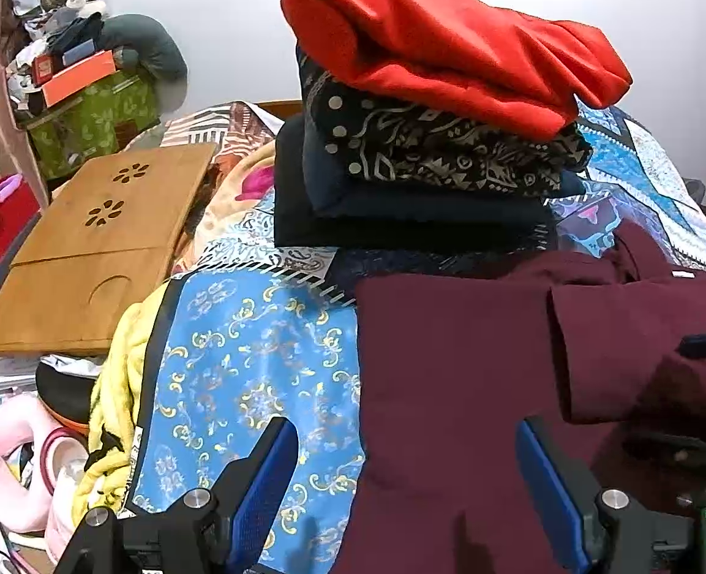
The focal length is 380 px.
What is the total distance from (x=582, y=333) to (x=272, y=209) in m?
0.331

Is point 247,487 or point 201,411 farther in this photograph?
point 201,411

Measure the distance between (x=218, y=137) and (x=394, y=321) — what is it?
31.52 inches

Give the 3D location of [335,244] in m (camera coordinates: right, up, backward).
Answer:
(-0.016, 0.038, -0.336)

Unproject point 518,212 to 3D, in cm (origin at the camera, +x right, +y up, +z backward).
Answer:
(14.2, 6.7, -30.0)

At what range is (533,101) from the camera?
191 mm

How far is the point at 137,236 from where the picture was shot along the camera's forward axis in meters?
0.488

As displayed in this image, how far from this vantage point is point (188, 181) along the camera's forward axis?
604 mm

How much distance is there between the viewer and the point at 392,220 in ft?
1.042

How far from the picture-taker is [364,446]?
0.210 metres

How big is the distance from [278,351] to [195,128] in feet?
2.756

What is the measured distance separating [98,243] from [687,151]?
2260 millimetres

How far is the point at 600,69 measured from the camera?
186 millimetres

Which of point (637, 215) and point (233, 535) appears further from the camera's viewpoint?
point (637, 215)

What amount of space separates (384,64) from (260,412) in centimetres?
21.1

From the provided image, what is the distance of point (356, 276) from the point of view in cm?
30.8

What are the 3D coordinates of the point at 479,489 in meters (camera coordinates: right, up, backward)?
(0.066, -0.109, -0.173)

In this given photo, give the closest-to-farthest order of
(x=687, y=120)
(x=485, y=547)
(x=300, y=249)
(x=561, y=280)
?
1. (x=485, y=547)
2. (x=561, y=280)
3. (x=300, y=249)
4. (x=687, y=120)

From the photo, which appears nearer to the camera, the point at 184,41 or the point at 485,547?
the point at 485,547

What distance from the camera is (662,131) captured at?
1216mm

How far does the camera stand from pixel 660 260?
240 mm

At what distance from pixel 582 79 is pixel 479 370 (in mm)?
210

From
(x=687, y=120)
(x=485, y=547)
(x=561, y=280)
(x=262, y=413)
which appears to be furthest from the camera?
(x=687, y=120)
